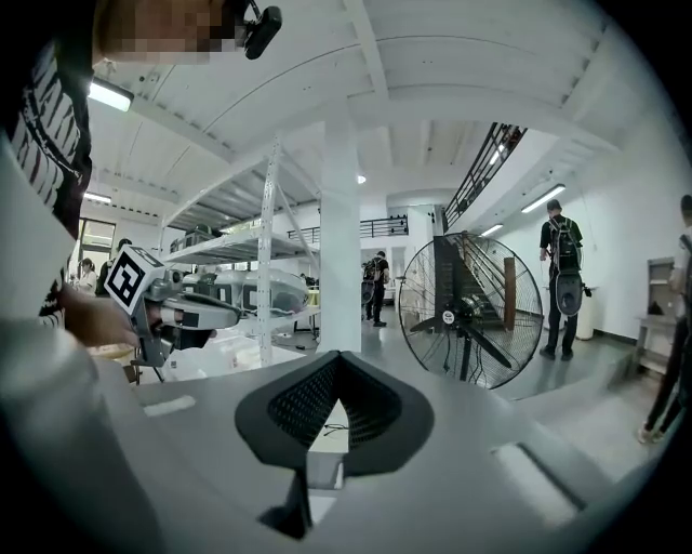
Give the depth of the surface at (x=227, y=163) relative to the camera. Measure in metres.
1.55 m
Give the depth of the surface at (x=258, y=314) relative to the camera. Measure in metres.
0.62 m
Give the depth of the surface at (x=464, y=314) relative to the camera. Measure in metres.
0.65 m
Give the depth of the surface at (x=476, y=202) relative to the camera. Measure in metres.
2.84 m
Give the depth of the surface at (x=415, y=135) relative to the camera. Measure in metres.
3.95 m
